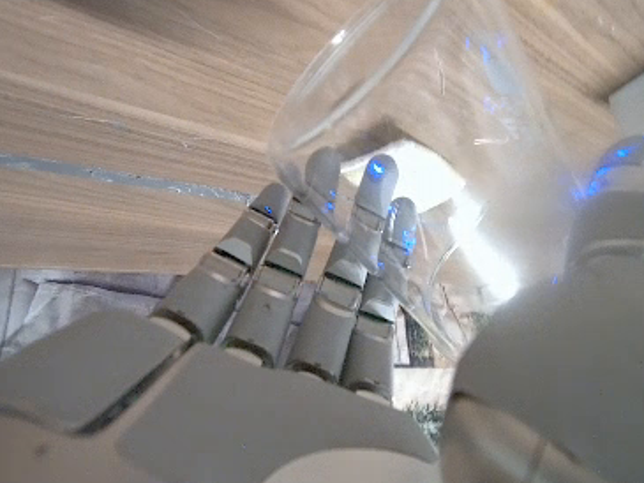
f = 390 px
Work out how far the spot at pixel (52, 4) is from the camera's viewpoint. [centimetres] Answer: 18.6 centimetres
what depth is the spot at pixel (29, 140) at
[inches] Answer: 10.5 inches
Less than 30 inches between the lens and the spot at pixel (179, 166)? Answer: yes
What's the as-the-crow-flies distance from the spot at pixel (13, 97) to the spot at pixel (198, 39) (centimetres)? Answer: 11.3 centimetres
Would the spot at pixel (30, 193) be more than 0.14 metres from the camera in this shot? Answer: yes
